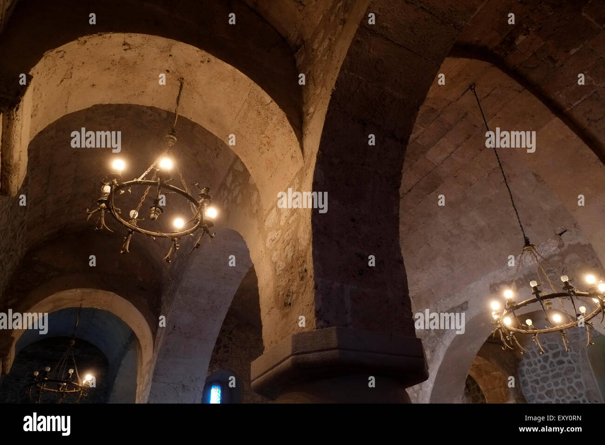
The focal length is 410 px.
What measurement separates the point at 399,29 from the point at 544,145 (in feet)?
7.95

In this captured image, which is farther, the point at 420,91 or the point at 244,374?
the point at 244,374

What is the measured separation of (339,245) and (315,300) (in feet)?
1.20

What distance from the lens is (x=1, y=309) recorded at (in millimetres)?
5930

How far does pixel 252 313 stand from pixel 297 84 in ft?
26.4

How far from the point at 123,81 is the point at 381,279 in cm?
236

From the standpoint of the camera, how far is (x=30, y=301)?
6.04 m

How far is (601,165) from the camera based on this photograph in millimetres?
3863

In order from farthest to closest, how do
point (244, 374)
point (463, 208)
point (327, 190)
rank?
point (244, 374), point (463, 208), point (327, 190)

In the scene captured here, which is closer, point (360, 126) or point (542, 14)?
point (360, 126)

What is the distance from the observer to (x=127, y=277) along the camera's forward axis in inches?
265

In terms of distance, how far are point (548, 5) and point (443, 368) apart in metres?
4.86

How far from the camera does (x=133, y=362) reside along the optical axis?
32.2 feet

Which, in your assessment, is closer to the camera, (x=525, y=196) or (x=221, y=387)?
(x=525, y=196)

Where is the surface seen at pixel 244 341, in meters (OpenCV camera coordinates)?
(-1.49, 3.06, 10.59)

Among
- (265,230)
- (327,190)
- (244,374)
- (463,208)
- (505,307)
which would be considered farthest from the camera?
(244,374)

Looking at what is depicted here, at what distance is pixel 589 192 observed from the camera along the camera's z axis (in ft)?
12.9

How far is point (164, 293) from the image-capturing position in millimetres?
6555

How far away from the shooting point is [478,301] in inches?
241

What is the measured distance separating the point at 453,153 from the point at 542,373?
671 cm

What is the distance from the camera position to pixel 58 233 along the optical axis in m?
6.49

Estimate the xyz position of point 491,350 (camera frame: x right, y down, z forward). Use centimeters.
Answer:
(456, 308, 995)

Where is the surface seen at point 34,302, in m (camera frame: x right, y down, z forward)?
(-3.94, 1.18, 6.07)
